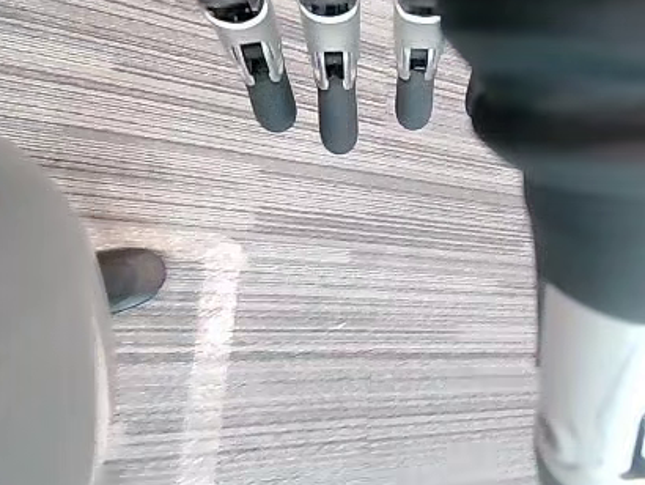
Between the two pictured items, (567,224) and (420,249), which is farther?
(420,249)

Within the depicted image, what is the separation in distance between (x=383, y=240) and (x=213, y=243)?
7.96 inches

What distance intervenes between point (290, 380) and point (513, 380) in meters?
0.320

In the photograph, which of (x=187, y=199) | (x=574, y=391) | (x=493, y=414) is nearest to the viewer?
(x=574, y=391)

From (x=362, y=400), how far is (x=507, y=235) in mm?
297

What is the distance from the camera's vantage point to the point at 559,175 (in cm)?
5.6

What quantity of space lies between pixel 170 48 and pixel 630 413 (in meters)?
0.523

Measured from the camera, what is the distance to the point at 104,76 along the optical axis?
0.479 m

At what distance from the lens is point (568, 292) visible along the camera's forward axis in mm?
73

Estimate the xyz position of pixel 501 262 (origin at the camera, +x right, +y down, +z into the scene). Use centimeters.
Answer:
(25.0, 2.7, 64.8)

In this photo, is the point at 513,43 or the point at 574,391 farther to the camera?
the point at 574,391

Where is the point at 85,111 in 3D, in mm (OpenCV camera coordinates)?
(-229, -129, 475)

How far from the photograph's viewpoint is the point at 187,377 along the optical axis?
51.9 cm

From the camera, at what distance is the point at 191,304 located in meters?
0.515

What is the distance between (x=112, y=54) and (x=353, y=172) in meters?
0.282

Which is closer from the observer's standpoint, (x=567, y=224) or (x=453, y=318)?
(x=567, y=224)

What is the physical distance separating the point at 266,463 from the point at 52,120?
0.416 metres

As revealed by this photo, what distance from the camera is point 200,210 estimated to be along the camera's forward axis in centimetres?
51.3

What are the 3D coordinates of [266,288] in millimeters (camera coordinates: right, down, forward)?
(-60, 50, 540)

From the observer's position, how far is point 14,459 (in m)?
0.196

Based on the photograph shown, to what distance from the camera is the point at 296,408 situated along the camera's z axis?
0.558 meters

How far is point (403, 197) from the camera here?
0.595 meters

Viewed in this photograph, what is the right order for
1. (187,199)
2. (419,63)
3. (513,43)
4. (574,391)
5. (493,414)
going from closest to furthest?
(513,43) < (574,391) < (419,63) < (187,199) < (493,414)
